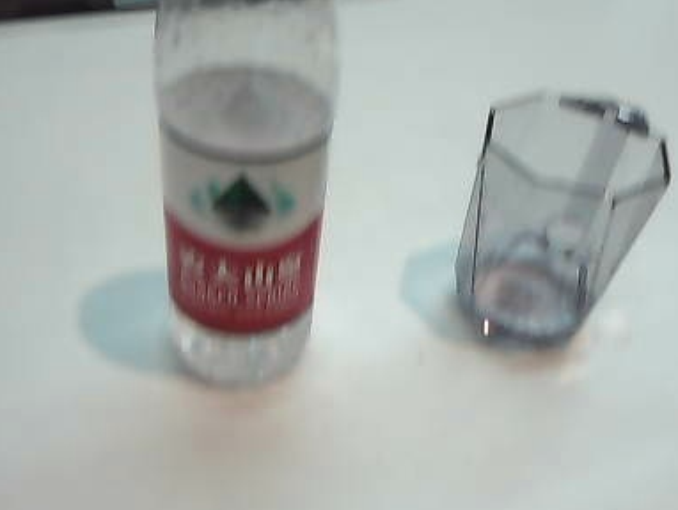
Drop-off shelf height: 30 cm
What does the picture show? A clear plastic bottle with a red and white label stands beside a transparent, faceted cup on a white surface.
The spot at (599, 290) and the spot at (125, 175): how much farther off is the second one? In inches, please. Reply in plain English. The spot at (125, 175) sits 4.0 in further back.
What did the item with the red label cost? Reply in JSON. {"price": null, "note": "can't tell from the photo"}
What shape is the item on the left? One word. Cylindrical
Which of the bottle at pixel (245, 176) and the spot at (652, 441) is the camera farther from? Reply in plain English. The spot at (652, 441) is further.
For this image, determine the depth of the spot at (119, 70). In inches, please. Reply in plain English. Approximately 21.9 in.
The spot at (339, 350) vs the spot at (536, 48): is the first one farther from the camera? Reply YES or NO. NO
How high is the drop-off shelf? The drop-off shelf height is 30 cm.
